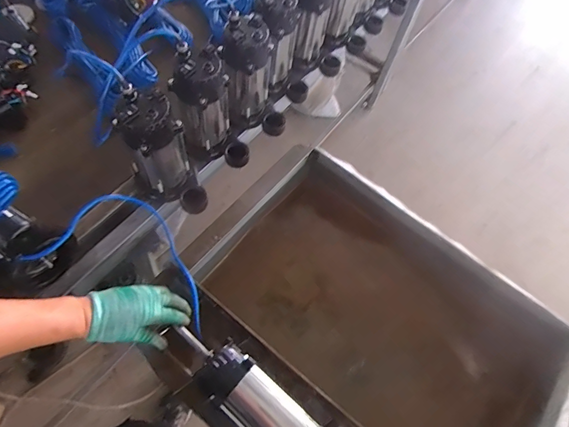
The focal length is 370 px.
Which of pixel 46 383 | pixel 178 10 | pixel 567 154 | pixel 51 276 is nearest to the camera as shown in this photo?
pixel 51 276

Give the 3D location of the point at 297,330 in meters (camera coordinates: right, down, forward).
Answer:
(0.033, 0.293, 0.917)

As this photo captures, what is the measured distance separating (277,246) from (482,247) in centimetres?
128.2

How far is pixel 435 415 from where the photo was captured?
2.399 feet

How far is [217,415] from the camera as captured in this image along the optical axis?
23.63 inches

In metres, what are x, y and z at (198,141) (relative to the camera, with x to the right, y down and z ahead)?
(-0.191, -0.159, 0.814)

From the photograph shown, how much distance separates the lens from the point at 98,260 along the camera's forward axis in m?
0.703

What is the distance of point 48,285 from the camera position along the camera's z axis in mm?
666

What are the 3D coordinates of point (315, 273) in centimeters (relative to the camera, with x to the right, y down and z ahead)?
(8.1, 15.5, 94.9)

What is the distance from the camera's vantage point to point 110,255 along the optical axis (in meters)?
0.726

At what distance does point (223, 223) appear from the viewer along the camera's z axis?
2.582 feet

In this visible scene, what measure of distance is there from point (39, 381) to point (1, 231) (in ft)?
3.046

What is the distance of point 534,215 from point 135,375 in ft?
6.219

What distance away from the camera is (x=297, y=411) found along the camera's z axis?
1.837 feet

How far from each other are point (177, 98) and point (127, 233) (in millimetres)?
288

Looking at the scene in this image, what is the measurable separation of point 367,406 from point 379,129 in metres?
1.456

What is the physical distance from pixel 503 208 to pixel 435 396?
52.12 inches

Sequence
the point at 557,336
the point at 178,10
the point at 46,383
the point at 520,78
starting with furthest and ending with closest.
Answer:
1. the point at 520,78
2. the point at 46,383
3. the point at 178,10
4. the point at 557,336

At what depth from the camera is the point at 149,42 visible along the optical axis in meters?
0.868

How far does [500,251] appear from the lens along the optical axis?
5.815 feet

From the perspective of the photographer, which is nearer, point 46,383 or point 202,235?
point 202,235

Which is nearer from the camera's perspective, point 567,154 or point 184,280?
point 184,280

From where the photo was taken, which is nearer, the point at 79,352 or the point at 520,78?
the point at 79,352
